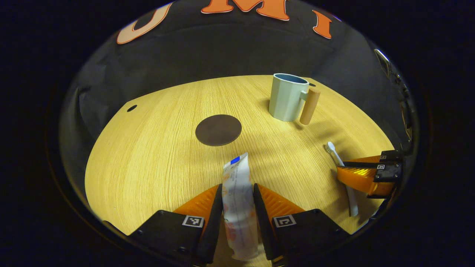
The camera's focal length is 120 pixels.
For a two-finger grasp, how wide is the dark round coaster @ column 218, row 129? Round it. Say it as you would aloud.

Nine centimetres

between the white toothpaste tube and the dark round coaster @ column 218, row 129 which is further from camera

The dark round coaster

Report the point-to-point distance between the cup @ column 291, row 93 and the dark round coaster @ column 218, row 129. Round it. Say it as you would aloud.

Sixteen centimetres

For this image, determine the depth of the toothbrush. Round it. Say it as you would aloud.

Eighteen centimetres

